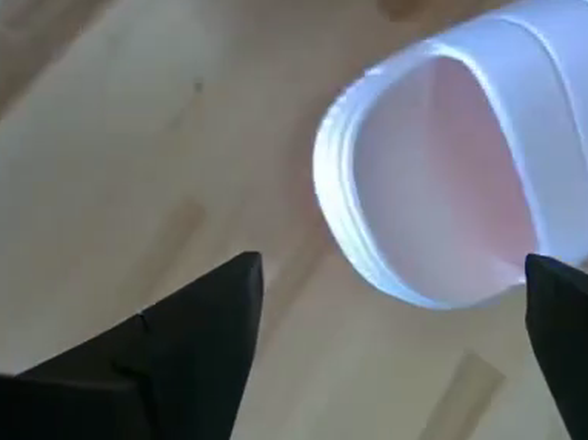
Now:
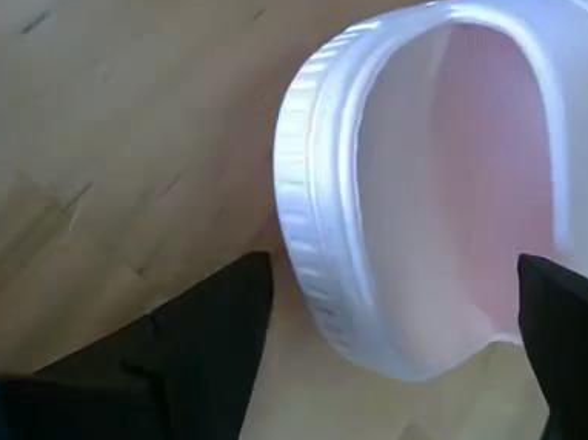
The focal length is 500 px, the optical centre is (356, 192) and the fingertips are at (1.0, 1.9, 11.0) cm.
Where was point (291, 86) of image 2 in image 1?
[322, 124]
